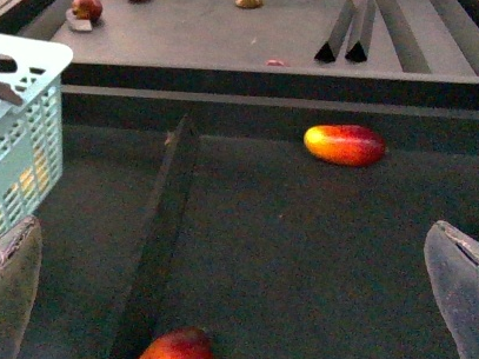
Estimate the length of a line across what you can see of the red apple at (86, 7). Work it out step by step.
True size ≈ 7.9 cm
Endpoints: (72, 7), (101, 7)
Apparent size = 101 - 72 = 29 px
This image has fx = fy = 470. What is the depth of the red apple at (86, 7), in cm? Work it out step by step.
Depth = focal length * true size / apparent size = 470 * 7.9 / 29 = 128.0 cm
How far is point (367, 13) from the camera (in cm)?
125.4
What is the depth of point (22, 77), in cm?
55.1
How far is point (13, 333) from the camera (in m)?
0.088
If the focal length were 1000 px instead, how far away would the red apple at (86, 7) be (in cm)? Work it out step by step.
Depth = focal length * true size / apparent size = 1000 * 7.9 / 29 = 272.4 cm
